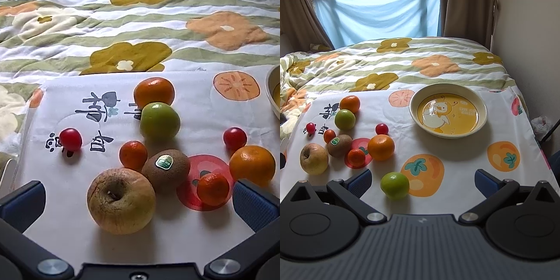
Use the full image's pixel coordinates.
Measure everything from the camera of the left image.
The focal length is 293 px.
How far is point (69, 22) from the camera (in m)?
1.105
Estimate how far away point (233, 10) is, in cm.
111.1
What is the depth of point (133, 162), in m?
0.368
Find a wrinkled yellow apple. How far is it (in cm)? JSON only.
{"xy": [121, 201], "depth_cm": 29.1}
